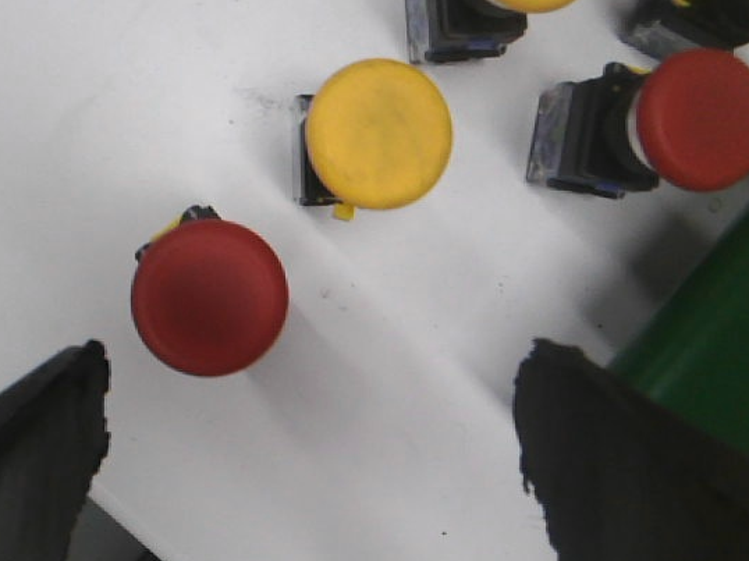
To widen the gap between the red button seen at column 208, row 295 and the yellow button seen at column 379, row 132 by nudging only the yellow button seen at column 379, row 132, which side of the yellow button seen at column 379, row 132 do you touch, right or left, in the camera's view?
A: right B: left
B

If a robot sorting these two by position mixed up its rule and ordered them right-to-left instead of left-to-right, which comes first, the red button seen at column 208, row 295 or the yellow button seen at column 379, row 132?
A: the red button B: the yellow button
B

